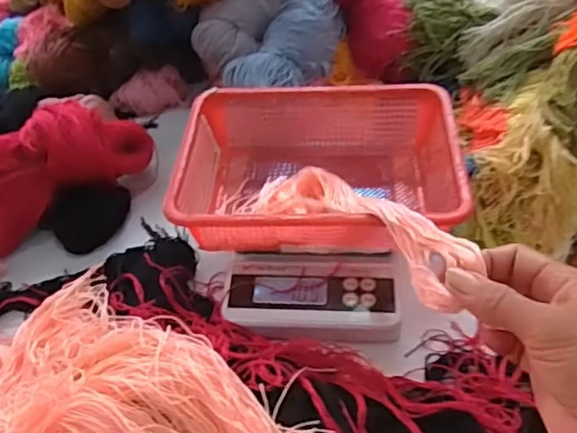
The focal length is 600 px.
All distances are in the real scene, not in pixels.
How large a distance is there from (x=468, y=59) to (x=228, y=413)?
49.0cm

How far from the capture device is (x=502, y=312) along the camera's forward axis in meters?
0.313

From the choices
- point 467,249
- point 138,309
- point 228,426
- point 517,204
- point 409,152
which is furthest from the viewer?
point 409,152

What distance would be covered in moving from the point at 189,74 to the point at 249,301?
394 mm

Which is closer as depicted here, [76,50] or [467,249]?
[467,249]

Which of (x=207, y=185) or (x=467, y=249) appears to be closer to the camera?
(x=467, y=249)

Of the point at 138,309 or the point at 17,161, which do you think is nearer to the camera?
the point at 138,309

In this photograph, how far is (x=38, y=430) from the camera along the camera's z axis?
0.404 m

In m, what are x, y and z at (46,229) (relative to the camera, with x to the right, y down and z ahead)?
(-0.252, 0.013, 0.618)

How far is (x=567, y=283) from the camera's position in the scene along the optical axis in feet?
1.069

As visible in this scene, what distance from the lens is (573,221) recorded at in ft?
1.737

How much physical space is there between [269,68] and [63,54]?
285 mm

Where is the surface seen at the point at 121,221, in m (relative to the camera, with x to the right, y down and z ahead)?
(-0.178, 0.005, 0.631)

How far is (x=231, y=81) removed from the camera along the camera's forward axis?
642 mm

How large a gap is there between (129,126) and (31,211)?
0.132m

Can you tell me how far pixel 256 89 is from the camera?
0.622 metres

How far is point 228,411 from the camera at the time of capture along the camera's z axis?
1.320ft

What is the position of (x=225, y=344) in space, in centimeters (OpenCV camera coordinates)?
(-4.8, 9.7, 45.4)

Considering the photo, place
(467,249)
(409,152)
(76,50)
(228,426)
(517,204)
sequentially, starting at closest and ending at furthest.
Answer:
(467,249) → (228,426) → (517,204) → (409,152) → (76,50)

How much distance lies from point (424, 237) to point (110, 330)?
0.253 metres

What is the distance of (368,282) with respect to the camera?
20.36 inches

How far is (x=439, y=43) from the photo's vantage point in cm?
67.8

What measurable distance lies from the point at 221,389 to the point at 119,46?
50.8 centimetres
